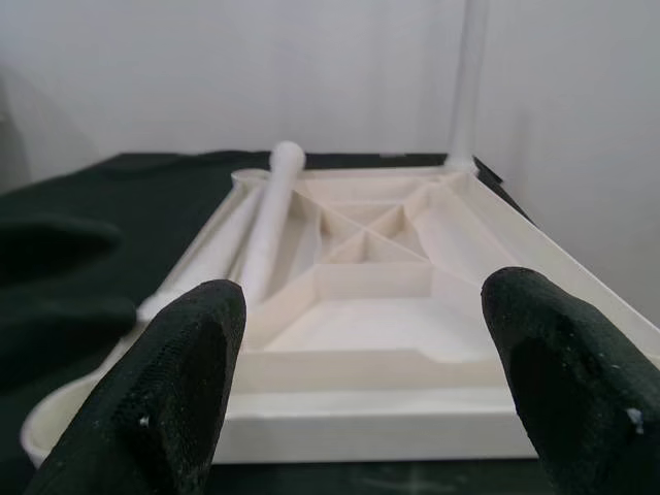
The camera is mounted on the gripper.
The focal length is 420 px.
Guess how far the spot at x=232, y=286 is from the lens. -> Approximately 0.100 m.
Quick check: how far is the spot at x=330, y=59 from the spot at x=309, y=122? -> Approximately 0.127 m.
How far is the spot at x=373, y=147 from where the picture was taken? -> Approximately 0.872 m.
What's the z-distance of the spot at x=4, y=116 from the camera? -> Approximately 0.888 m.
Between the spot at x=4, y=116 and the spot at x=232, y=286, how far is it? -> Approximately 1.074 m.
